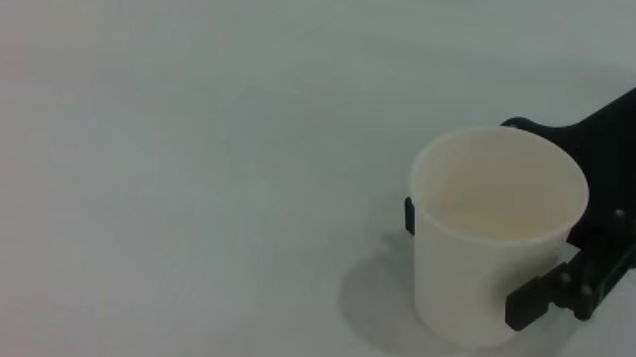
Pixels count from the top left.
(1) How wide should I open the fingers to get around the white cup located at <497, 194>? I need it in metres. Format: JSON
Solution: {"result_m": 0.065}
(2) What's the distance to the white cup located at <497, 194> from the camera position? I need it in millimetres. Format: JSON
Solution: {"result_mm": 445}
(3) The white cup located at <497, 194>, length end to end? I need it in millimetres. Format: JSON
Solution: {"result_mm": 97}
